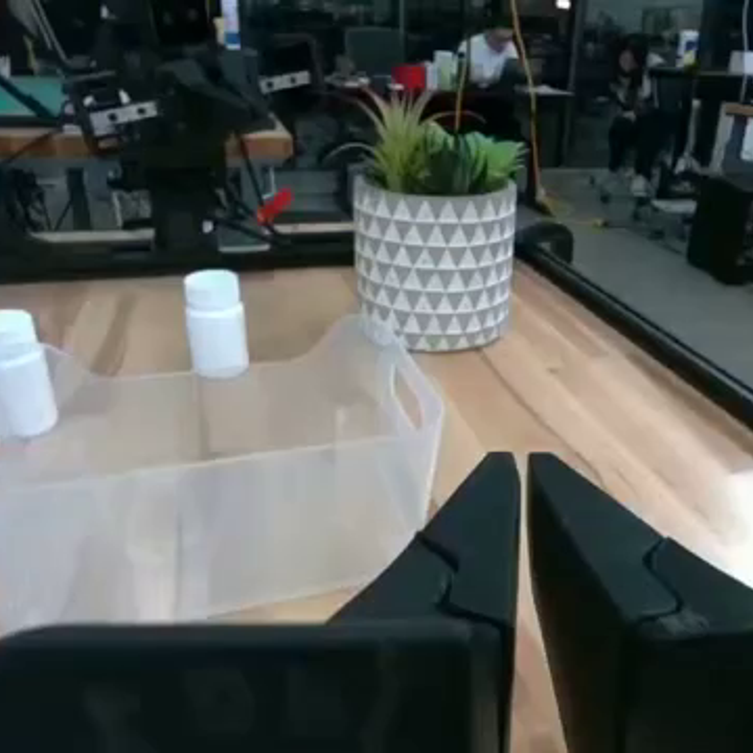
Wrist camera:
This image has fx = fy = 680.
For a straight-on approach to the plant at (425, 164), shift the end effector 4.3 cm left and 2.5 cm up.
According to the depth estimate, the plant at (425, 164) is 50.4 cm from the camera.
